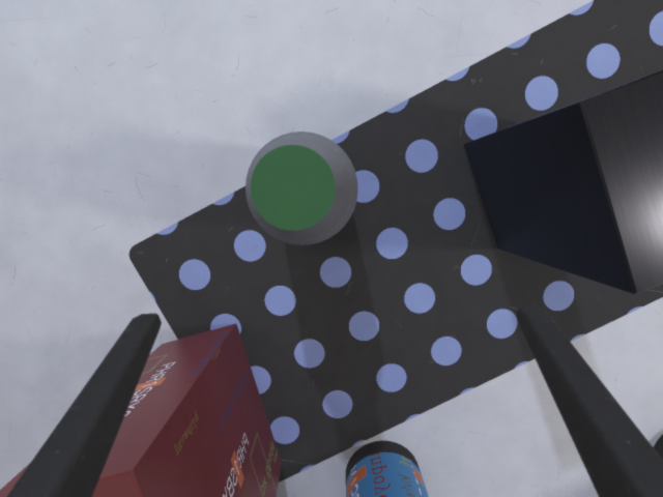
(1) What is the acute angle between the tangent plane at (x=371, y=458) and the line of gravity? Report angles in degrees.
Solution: About 1°.
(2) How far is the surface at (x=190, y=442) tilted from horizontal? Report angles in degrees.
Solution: About 90°.
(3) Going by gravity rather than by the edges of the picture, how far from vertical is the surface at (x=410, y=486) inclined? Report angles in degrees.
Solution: About 0°.
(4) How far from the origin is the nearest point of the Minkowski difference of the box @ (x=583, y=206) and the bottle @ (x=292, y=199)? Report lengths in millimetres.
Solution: About 89 millimetres.
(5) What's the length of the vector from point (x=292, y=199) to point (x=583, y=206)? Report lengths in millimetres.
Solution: About 131 millimetres.
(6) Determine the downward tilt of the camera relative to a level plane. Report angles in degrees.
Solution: About 82°.
